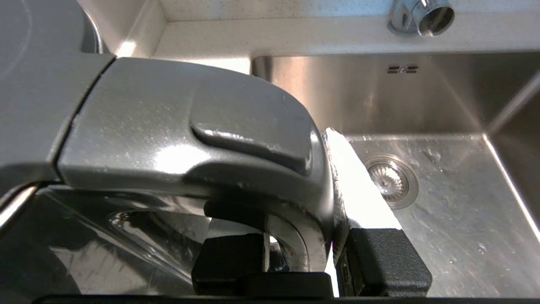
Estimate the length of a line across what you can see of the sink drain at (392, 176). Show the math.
True span ≈ 11.1 cm
Opposite edges: (379, 155), (410, 204)
Span in the image = √((410 - 379)² + (204 - 155)²) = 58 px
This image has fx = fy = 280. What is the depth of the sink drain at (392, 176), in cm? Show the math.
Distance = focal length · true span / span in the image = 280 · 11.1 / 58 = 53.6 cm
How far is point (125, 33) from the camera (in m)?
0.373
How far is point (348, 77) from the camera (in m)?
0.463
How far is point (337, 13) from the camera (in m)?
0.460
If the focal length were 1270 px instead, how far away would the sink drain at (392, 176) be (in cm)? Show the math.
Distance = focal length · true span / span in the image = 1270 · 11.1 / 58 = 243.1 cm
